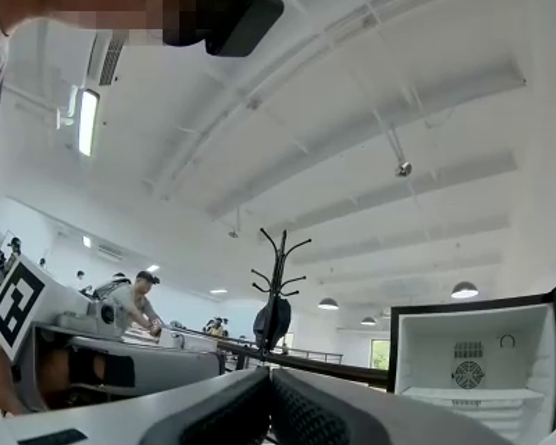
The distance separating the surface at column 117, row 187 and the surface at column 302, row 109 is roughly 4.33 m.
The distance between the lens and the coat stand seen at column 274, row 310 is 1.37 m.
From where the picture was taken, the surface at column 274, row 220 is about 5.02 m away.
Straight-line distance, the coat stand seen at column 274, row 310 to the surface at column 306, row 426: 1.41 m.
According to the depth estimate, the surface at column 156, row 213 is 4.58 m from the camera.
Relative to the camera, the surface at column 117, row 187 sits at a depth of 4.22 m.
